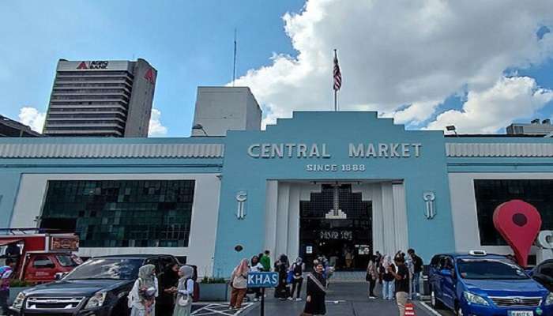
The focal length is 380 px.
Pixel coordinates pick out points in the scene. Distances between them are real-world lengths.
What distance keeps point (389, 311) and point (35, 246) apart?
46.8 ft

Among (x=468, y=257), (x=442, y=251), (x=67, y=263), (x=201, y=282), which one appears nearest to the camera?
(x=468, y=257)

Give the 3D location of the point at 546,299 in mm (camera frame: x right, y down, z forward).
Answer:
(5780, 3038, 8141)

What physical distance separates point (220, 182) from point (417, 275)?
1221 centimetres

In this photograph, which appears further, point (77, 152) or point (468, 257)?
point (77, 152)

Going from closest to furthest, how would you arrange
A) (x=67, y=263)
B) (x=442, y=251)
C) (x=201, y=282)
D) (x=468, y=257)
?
(x=468, y=257), (x=201, y=282), (x=67, y=263), (x=442, y=251)

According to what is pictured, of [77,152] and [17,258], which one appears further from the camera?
[77,152]

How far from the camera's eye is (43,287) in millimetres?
7621

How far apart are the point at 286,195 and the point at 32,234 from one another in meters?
12.8

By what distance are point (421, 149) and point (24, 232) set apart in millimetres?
21150

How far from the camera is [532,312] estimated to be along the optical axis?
310 inches

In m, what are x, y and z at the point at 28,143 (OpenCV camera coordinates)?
(-15.45, -0.91, 23.62)

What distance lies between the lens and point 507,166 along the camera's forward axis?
21594 mm

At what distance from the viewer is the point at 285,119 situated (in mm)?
22641

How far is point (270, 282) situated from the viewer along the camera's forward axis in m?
7.71

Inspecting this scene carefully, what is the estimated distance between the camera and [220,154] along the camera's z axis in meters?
22.7

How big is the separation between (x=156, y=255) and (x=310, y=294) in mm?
4494

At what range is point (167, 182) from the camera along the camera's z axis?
74.3 feet

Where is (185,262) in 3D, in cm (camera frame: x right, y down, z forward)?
(-508, 583, 2116)

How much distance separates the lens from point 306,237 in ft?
74.9

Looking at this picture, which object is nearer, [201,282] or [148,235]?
[201,282]

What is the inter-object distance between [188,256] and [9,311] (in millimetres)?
13813

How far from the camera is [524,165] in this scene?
70.9ft
